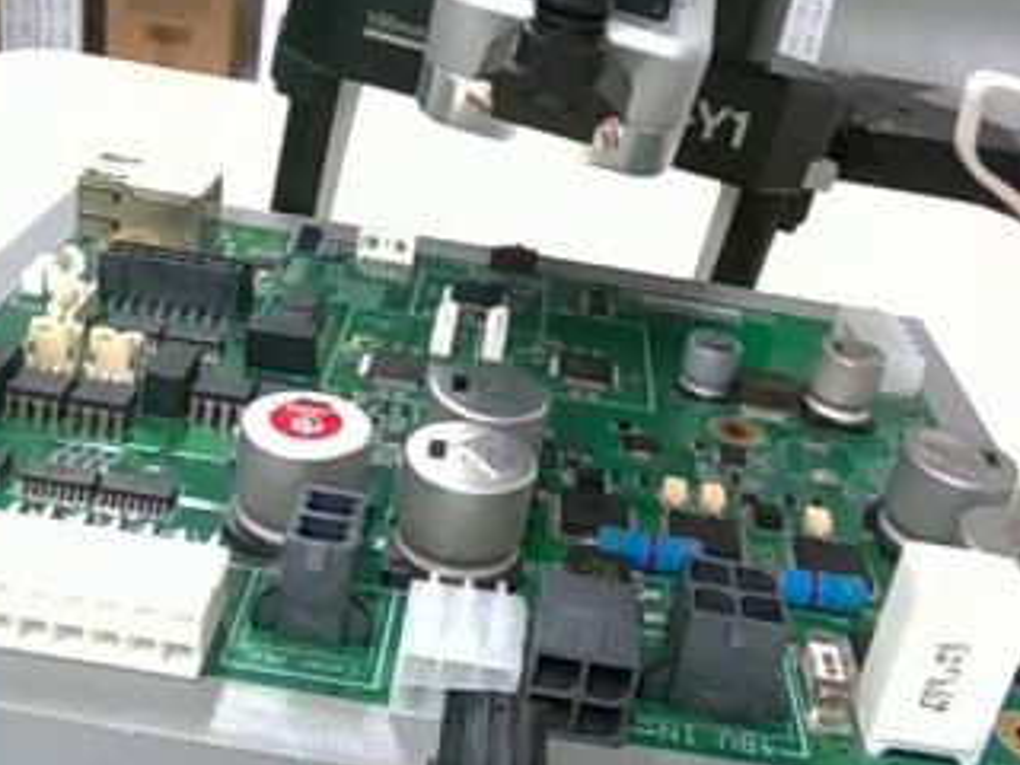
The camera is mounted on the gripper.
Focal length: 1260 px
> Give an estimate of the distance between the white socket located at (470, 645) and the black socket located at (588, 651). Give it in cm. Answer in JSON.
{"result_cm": 1.4}
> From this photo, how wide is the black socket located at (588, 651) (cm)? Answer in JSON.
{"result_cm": 1.2}
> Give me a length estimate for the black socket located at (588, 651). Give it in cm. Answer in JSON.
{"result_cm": 1.9}
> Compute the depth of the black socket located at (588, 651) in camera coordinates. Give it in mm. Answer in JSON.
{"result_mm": 138}
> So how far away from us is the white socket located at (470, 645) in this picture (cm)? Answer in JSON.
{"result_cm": 14.2}
